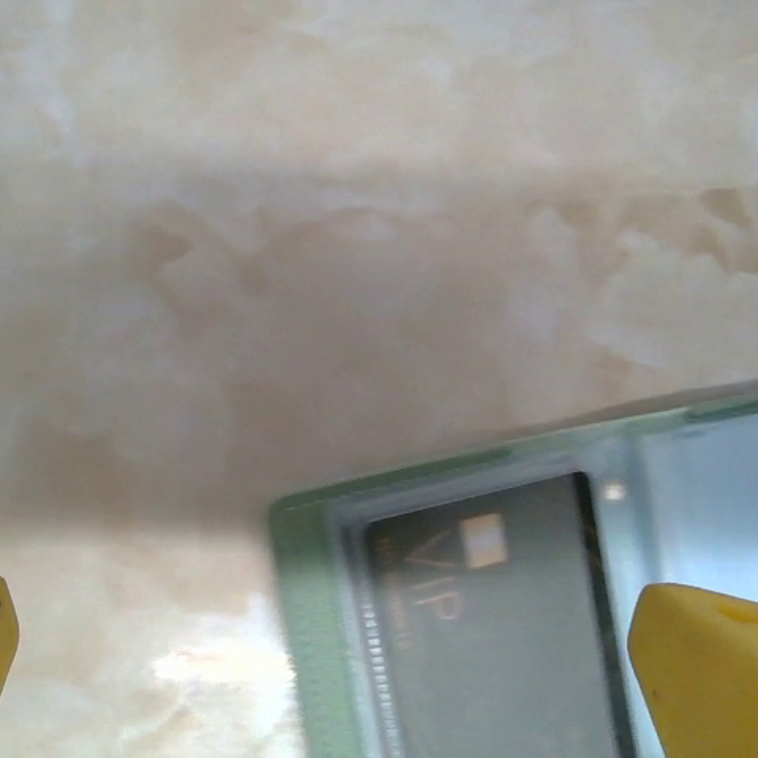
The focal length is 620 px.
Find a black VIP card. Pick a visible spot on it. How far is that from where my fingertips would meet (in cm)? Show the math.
Where the fingertips would meet: at (323, 611), depth ≈ 9.4 cm
Black VIP card: at (491, 640), depth ≈ 14.7 cm
Ahead = object depth - fingertip depth = 14.7 - 9.4 = 5.3 cm
Right of the fingertips ≈ 4.0 cm
Down from the fingertips ≈ 2.6 cm
Straight-line distance = √(ahead² + right² + down²) = √(5.3² + 4.0² + 2.6²) = 7.1 cm
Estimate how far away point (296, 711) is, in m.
0.144
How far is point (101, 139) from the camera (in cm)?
13.7
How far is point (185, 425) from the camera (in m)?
0.140
